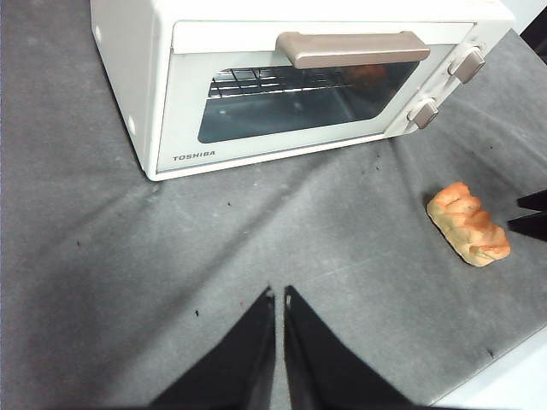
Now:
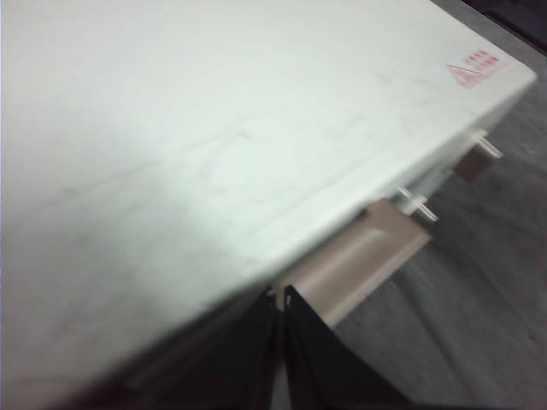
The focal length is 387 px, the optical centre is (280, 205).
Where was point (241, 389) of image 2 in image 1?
on the gripper
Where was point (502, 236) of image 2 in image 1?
[482, 173]
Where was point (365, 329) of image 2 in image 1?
[369, 182]
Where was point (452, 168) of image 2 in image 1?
[455, 71]
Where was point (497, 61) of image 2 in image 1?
[495, 3]
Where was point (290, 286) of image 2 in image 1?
on the gripper
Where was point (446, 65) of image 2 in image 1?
out of view
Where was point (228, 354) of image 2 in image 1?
on the gripper
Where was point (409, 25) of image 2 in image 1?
out of view
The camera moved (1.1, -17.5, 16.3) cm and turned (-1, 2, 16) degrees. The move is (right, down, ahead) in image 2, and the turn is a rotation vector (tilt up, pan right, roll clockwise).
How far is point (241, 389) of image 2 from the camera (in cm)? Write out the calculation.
In image 1: it moves with the camera, so can't triangulate
Depth by eye ~ 6.9 cm
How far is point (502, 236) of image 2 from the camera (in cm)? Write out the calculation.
In image 1: (482, 173)
Lens distortion: small
Without the rotation = (482, 173) rotated by (1, -2, -16) degrees = (449, 115)
Disparity in y = 115 - 236 = -121 px
Pixels from centre = 115 - 205 = -90 px
Depth = (focal length * move down - pixels from centre * move ahead) / disparity = (387 * (-17.5) - (-90) * 16.3) / (-121) = (-6772.5 - (-1467)) / (-121) = -5305.5 / (-121) = 43.8 cm
